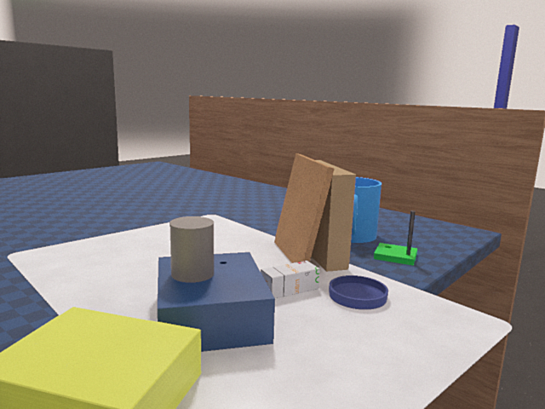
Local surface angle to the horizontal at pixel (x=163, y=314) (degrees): 90
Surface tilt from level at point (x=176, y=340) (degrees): 0
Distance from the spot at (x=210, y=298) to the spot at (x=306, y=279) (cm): 16.6
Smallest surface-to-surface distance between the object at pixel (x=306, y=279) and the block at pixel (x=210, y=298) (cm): 1.2
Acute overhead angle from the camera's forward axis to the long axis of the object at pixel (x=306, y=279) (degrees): 61
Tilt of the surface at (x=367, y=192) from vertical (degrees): 0
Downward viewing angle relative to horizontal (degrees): 14
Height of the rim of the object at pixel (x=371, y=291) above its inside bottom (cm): 1.0
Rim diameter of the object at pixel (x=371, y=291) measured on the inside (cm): 6.8
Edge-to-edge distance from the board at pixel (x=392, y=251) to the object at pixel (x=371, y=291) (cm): 10.7
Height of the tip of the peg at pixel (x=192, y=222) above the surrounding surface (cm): 5.9
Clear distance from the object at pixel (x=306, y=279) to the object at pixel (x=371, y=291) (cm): 1.4
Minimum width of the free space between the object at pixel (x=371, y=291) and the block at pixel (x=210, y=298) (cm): 9.4
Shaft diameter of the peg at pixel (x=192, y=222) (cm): 4.7
